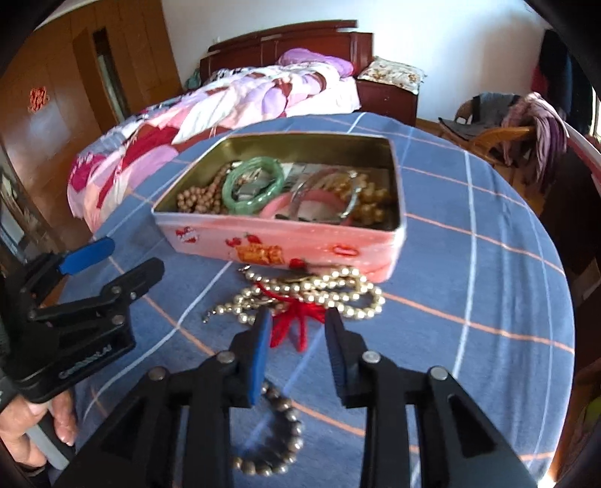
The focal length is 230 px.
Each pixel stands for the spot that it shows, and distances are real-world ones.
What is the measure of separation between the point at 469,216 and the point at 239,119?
2.212 ft

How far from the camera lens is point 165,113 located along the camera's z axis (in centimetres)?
72.2

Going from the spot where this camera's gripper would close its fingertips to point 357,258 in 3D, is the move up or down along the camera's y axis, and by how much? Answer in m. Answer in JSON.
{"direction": "up", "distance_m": 0.035}

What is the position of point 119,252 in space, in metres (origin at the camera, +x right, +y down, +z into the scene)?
(-0.193, -0.004, 0.202)

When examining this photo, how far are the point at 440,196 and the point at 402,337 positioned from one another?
6.18 inches

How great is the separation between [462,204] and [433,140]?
152 millimetres

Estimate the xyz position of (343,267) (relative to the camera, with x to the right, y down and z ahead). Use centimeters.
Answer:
(3.2, 0.7, 14.2)

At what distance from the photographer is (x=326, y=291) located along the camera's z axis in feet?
0.487

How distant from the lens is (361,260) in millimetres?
136

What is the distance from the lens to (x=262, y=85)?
728 millimetres

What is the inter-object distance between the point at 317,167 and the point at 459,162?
0.641 ft

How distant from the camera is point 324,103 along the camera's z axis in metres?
1.115

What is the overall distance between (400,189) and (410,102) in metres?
1.897

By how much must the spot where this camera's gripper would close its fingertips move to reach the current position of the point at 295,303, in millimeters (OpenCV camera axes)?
(0, -7, 10)

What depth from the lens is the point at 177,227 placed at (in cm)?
16.5

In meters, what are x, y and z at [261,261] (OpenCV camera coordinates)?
(-0.023, 0.004, 0.167)

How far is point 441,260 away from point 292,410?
5.83 inches

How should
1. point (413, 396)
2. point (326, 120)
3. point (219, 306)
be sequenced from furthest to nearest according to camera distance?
1. point (326, 120)
2. point (219, 306)
3. point (413, 396)

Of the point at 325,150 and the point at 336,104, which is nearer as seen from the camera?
the point at 325,150

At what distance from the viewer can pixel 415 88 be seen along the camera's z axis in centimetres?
122.8

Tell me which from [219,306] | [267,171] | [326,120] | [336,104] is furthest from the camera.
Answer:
[336,104]

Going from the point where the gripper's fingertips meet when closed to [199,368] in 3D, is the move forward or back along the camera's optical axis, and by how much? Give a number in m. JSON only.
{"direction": "back", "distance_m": 0.060}

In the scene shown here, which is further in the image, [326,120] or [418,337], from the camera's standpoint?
[326,120]

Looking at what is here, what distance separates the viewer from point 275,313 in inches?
5.60

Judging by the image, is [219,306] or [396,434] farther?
[219,306]

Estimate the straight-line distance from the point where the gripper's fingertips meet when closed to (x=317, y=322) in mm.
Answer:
19

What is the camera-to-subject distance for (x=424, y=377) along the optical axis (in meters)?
0.067
